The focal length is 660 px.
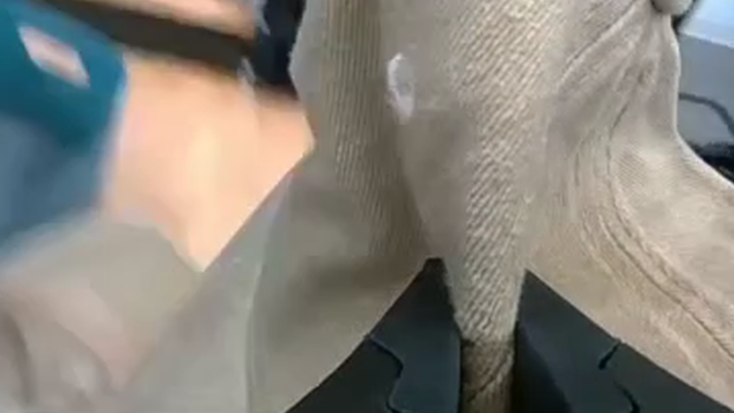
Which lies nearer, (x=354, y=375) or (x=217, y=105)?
(x=354, y=375)

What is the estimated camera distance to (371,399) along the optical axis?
6.2cm

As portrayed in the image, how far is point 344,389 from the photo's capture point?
0.209ft

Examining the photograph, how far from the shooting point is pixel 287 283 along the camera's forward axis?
140 millimetres

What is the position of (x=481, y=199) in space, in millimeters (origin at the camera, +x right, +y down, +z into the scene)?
(16, -1, 91)

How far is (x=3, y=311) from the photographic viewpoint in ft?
1.488

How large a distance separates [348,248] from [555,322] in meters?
0.056

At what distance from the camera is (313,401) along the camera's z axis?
0.062 meters

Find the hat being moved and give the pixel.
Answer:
[551, 148]

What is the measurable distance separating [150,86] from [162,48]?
0.077 meters

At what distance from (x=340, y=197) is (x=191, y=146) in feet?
1.836

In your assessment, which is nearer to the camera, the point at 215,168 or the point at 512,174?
the point at 512,174

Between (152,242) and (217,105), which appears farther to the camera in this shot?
(217,105)

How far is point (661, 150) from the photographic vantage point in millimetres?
141

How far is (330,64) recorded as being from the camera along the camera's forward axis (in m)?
0.118

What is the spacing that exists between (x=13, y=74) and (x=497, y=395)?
0.570 metres

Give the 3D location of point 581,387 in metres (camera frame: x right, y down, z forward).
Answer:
(0.021, 0.017, 0.064)

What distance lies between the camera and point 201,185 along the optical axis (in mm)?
622
